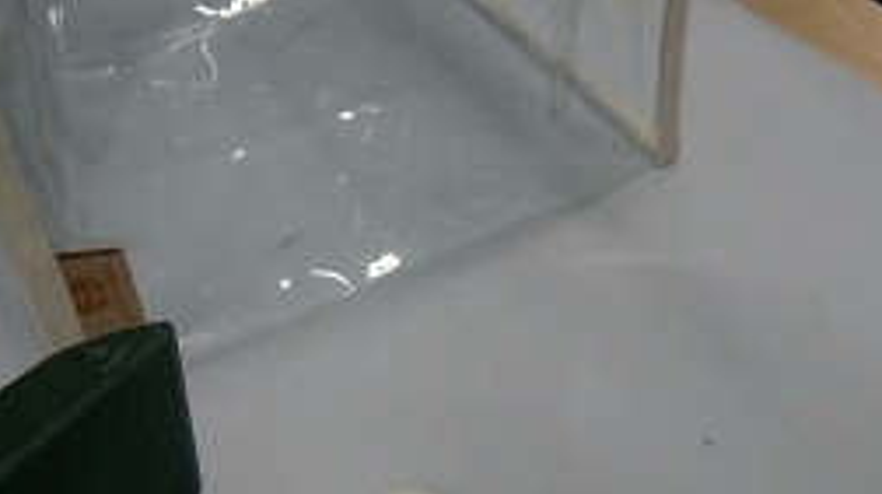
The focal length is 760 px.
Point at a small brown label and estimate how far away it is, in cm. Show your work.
Location: (99, 292)
Opposite edges: (72, 297), (132, 279)
Size in the image = √((132 - 72)² + (297 - 279)²) = 63 px
Real size ≈ 1.8 cm
Distance = focal length × real size / size in the image = 760 × 1.8 / 63 = 21.7 cm
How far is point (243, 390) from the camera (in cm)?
25.3
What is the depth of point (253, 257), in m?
0.29
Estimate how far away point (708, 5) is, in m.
0.40
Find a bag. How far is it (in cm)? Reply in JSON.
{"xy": [302, 134], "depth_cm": 32.9}
